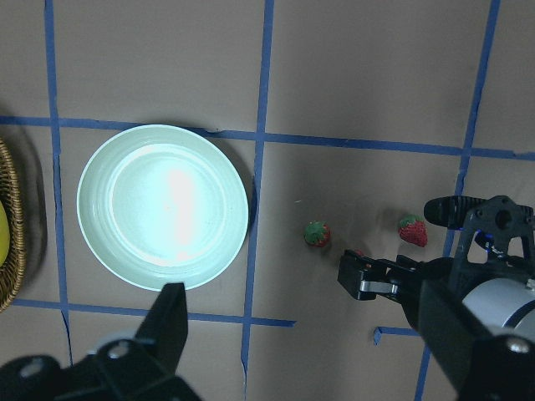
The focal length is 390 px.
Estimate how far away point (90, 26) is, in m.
0.423
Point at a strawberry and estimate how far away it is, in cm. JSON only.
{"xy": [411, 229], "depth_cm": 44.1}
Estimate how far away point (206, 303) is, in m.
0.498
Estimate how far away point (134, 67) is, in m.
0.432
